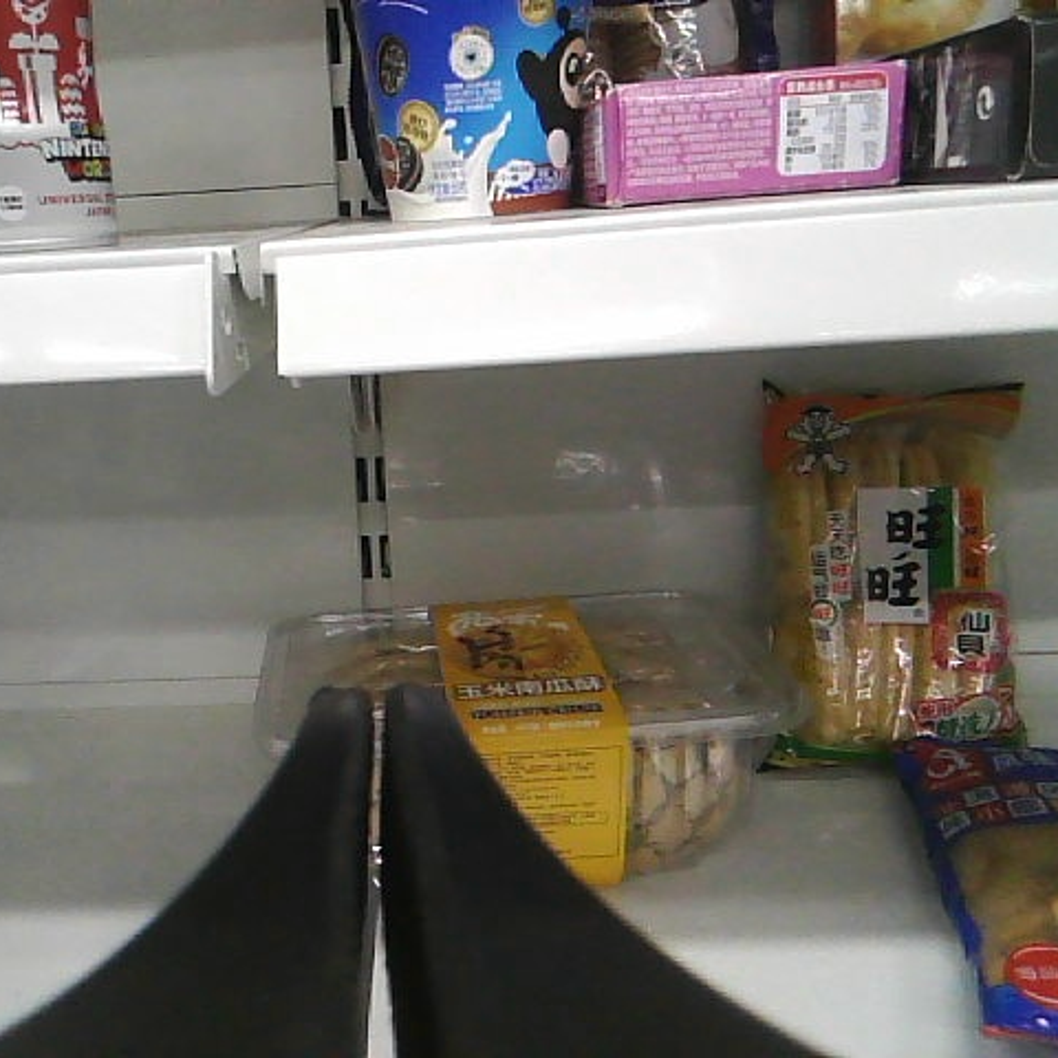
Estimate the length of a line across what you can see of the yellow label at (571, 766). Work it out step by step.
Actual size: about 14.9 cm
Edge pixels: (483, 603), (625, 865)
Apparent size = sqrt((625 - 483)^2 + (865 - 603)^2) = 298 px
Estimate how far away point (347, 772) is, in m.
0.09
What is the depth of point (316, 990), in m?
0.06
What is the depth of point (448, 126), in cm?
36.2
